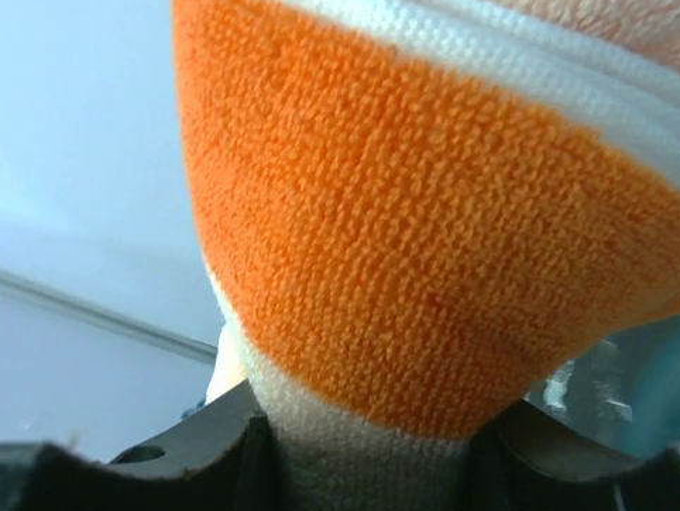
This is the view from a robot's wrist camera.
**Question:** Please compute the straight-line distance between the surface at [508, 243] and the surface at [549, 332].
**Answer:** 16 mm

**Question:** Are the camera and the surface at [574, 322] separated by more than 150 mm? Answer yes or no.
**Answer:** no

**Question:** Is it the surface at [622, 439] or the surface at [353, 199] that's closer to the camera?
**Answer:** the surface at [353, 199]

**Question:** The surface at [31, 331] is less than 400 mm from camera, true? Answer yes or no.
**Answer:** no

**Question:** For this image, determine the depth of the surface at [490, 75].
**Answer:** 62 mm

